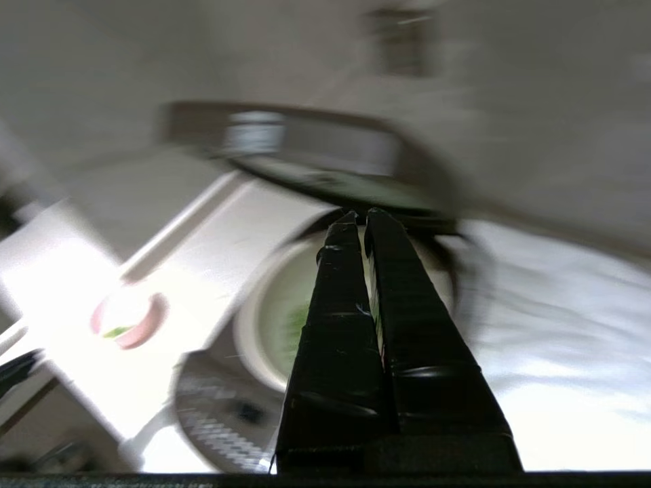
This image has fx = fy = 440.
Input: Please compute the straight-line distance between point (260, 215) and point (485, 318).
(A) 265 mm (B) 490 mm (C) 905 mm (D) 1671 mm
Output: (B) 490 mm
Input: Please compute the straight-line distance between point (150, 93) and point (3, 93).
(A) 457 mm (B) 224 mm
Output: (B) 224 mm
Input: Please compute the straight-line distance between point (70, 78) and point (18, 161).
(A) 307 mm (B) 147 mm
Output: (B) 147 mm
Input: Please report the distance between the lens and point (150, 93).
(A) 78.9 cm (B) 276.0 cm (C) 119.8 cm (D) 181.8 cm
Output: (A) 78.9 cm
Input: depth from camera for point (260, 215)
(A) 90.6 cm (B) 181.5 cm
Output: (A) 90.6 cm
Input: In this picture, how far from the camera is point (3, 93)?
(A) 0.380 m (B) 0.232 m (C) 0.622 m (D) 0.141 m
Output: (C) 0.622 m
